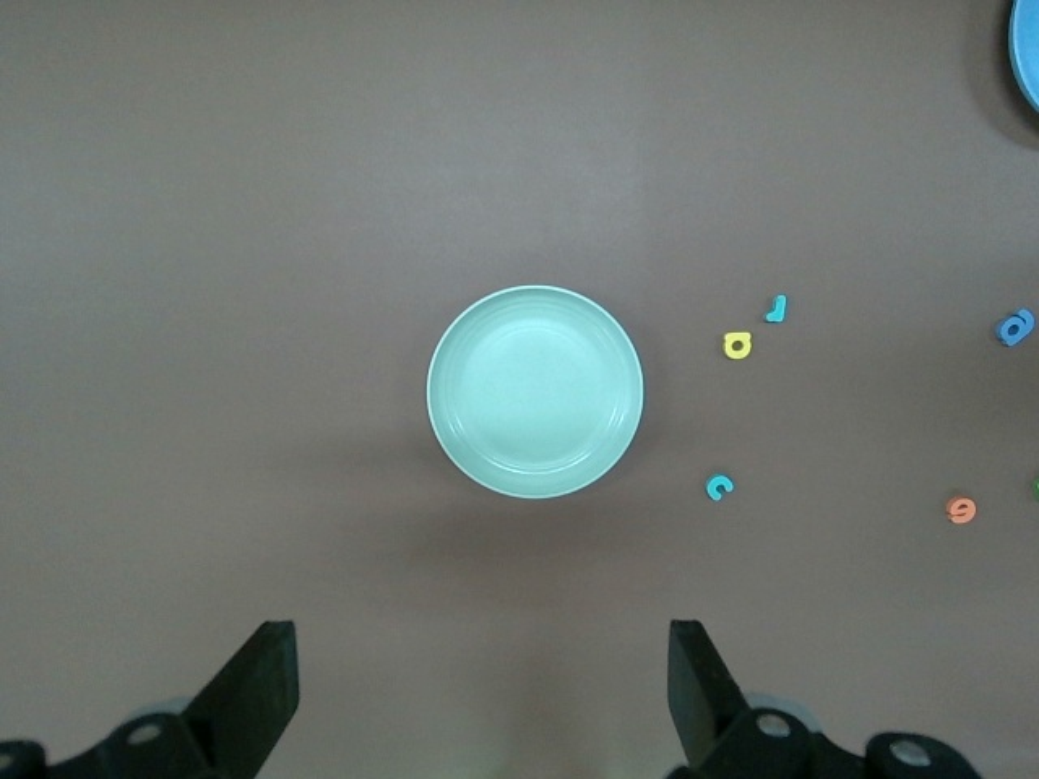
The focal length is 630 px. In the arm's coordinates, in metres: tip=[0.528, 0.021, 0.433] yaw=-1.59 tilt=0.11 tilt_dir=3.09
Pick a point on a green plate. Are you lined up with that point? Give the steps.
Green plate: pixel (536, 374)
Spot straight below the gripper: (515, 372)
Error right in the picture ≈ 0.019 m
Error up in the picture ≈ -0.002 m
Picture right, in the arm's axes = (cos(yaw), sin(yaw)) = (cos(-1.59), sin(-1.59)) = (-0.019, -1.000)
Picture up, in the arm's axes = (-sin(yaw), cos(yaw)) = (1.000, -0.019)
Move = error right × picture right + error up × picture up = 0.019 × (-0.019, -1.000) + (-0.002) × (1.000, -0.019) = (-0.002, -0.019) m
Target = tip + move = (0.528, 0.021) + (-0.002, -0.019) = (0.526, 0.002) m
Distance to move = √((-0.002)² + (-0.019)²) = 0.019 m
Lined up (within 0.02 m)? 0.019 < 0.02, so yes
